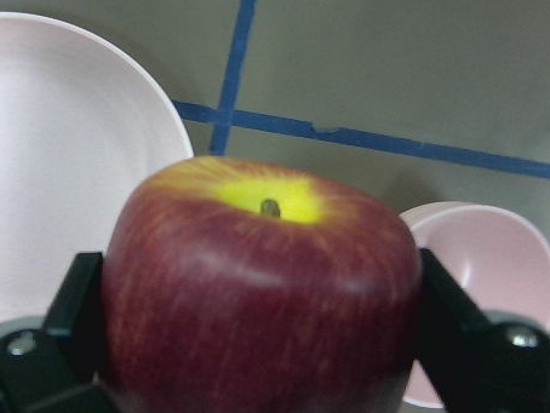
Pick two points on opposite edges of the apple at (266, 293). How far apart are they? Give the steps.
Real span: about 6.8 cm
Endpoints: (101, 293), (418, 293)
Span in the image = 418 - 101 = 317 px
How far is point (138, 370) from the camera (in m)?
0.110
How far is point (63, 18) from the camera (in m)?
0.309
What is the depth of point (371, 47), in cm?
33.4
